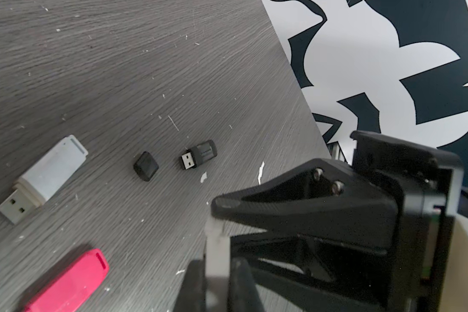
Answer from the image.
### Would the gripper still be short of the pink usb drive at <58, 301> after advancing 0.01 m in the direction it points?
yes

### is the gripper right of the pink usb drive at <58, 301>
yes

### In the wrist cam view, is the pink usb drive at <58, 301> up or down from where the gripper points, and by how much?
0.055 m down

